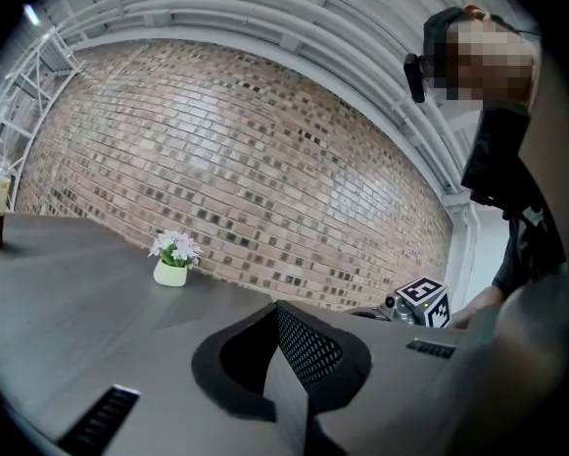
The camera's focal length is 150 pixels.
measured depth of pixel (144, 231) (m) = 0.60
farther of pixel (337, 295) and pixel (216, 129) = pixel (337, 295)
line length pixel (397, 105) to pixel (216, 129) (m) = 1.50
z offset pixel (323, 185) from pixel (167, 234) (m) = 0.46
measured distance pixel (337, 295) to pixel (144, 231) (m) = 1.25
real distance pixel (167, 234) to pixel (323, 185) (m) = 0.87
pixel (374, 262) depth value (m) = 1.07
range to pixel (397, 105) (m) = 0.89
